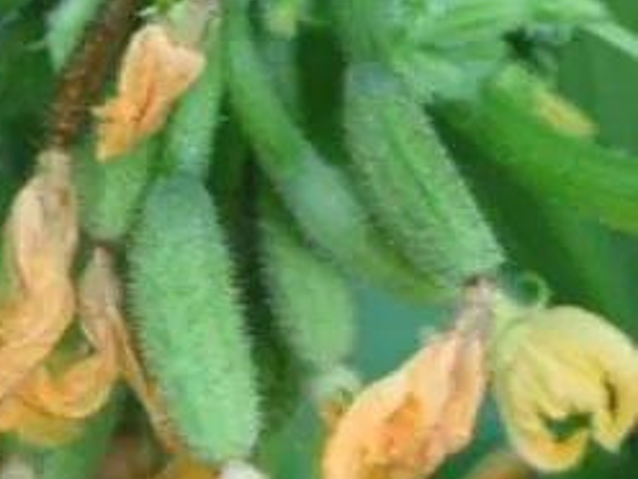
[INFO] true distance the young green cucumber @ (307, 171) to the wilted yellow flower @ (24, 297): 0.046 metres
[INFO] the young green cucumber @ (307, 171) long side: 0.048 metres
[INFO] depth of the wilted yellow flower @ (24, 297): 0.589 metres
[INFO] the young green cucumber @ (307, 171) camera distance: 0.605 metres
